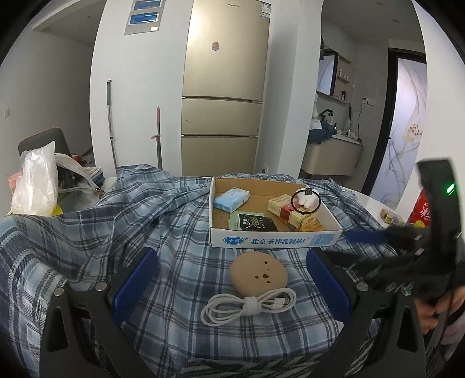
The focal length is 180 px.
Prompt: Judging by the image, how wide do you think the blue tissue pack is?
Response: 0.044 m.

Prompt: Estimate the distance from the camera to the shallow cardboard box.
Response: 0.433 m.

